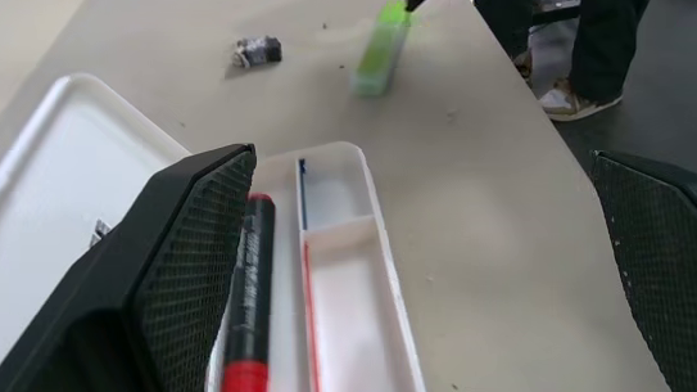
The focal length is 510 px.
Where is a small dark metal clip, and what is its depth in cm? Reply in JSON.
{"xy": [258, 53], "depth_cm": 39.4}
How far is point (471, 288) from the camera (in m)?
0.23
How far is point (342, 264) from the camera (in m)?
0.24
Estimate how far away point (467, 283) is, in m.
0.23
